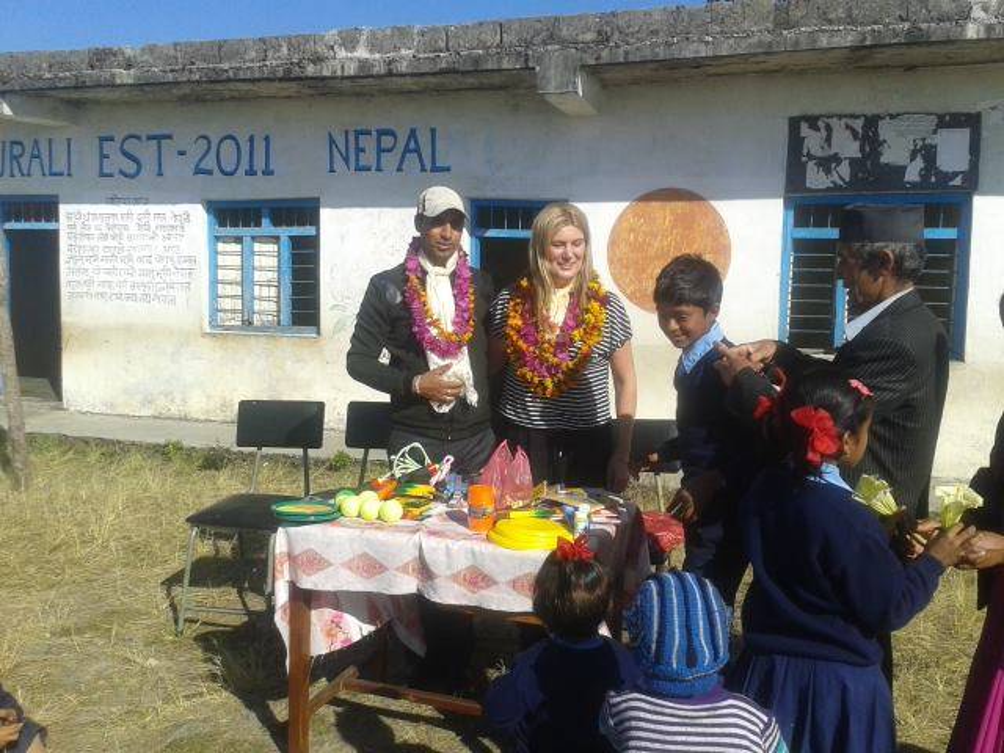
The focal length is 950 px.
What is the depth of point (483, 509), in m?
3.125
